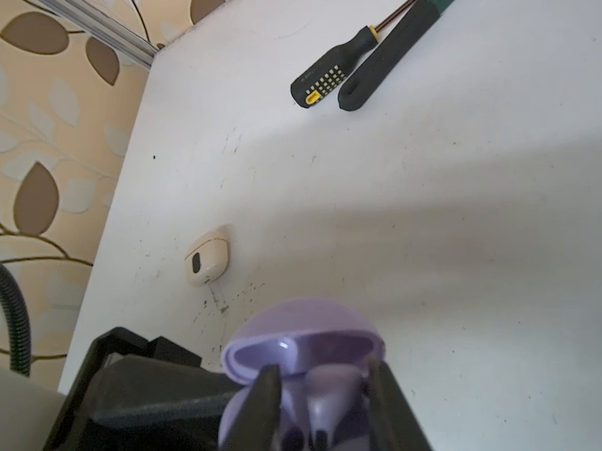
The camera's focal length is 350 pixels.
Getting the TCP in line with the earbud seen at 328,401 takes 0.2 centimetres right and 0.4 centimetres down.
